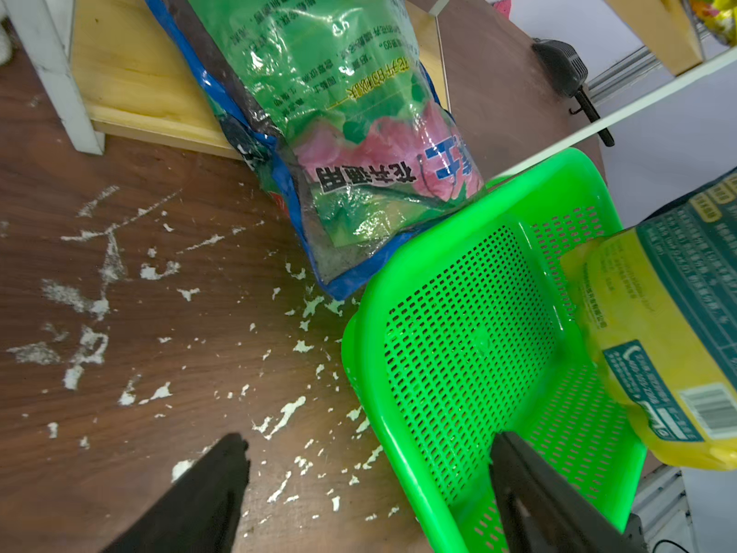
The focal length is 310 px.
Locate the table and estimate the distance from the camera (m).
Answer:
(39, 239), 0.165 m

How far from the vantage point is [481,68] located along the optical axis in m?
0.442

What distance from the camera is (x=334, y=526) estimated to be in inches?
8.84

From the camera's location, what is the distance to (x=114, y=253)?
182mm

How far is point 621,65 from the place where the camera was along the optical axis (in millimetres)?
655

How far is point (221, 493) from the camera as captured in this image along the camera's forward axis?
0.255 ft

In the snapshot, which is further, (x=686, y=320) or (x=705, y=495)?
(x=705, y=495)

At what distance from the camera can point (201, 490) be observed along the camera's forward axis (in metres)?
0.069

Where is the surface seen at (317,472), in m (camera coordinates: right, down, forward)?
(-0.037, 0.132, 0.225)

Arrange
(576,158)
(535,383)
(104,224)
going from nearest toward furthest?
1. (104,224)
2. (576,158)
3. (535,383)

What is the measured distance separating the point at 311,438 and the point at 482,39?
54.5 cm

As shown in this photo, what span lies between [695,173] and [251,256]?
77.7 centimetres

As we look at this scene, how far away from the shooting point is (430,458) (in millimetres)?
273

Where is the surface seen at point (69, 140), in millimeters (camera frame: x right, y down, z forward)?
(-176, -75, 179)

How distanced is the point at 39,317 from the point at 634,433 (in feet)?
1.523

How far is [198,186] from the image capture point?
213 mm

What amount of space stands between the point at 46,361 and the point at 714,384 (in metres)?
0.440

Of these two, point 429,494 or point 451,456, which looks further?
point 451,456
